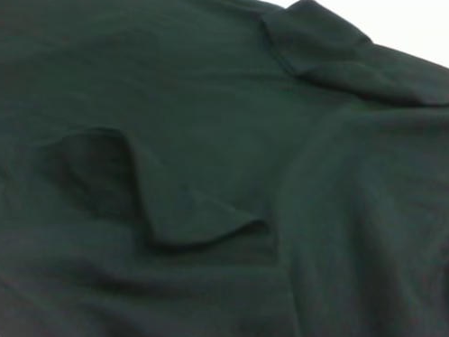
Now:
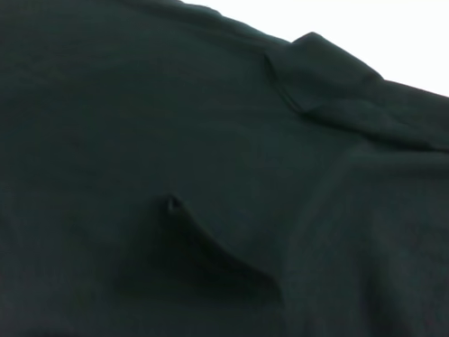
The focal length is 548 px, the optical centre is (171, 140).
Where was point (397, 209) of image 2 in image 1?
[385, 160]
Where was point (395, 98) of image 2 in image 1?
[386, 59]
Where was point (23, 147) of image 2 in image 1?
[27, 106]
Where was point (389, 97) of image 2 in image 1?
[381, 58]
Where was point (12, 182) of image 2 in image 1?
[16, 137]
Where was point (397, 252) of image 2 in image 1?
[384, 198]
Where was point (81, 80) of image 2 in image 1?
[81, 45]
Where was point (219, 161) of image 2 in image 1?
[215, 118]
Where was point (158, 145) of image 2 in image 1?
[156, 104]
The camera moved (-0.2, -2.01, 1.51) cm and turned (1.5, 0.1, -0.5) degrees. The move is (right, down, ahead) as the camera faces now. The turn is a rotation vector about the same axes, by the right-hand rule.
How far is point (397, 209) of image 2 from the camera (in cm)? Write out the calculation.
Same point in image 1: (385, 160)
Lens distortion: small
Without the rotation = (385, 160) rotated by (-1.5, -0.1, 0.5) degrees = (384, 176)
Parallax in y = 176 - 209 = -33 px
Pixels from centre = 176 - 140 = 36 px
Depth = (focal length * move down - pixels from centre * move ahead) / parallax = (548 * (-2.01) - 36 * 1.51) / (-33) = (-1101.48 - 54.36) / (-33) = -1155.84 / (-33) = 35.0 cm
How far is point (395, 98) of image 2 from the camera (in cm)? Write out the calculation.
Same point in image 1: (386, 59)
Lens distortion: small
Without the rotation = (386, 59) rotated by (-1.5, -0.1, 0.5) degrees = (385, 76)
Parallax in y = 76 - 98 = -22 px
Pixels from centre = 76 - 140 = -64 px
Depth = (focal length * move down - pixels from centre * move ahead) / parallax = (548 * (-2.01) - (-64) * 1.51) / (-22) = (-1101.48 - (-96.64)) / (-22) = -1004.84 / (-22) = 45.7 cm
